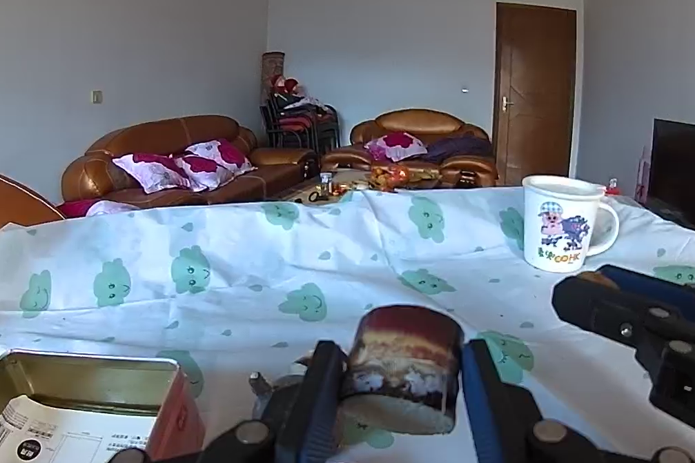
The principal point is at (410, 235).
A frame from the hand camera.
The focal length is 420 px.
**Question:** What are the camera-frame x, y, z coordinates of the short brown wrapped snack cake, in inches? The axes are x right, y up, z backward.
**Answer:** (0.0, -1.2, -4.2)

